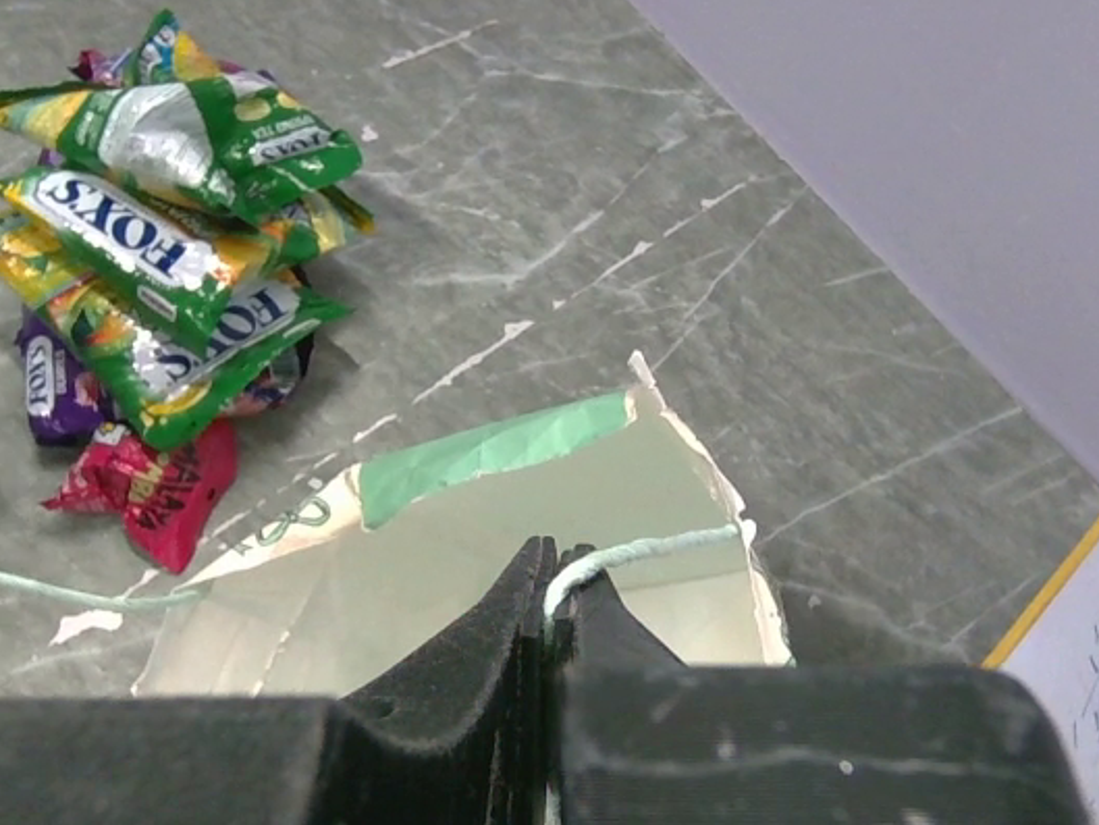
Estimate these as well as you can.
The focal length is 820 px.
Before I do anything, I need to know how wide the green snack packet @ (x=225, y=142) is.
2.3 inches
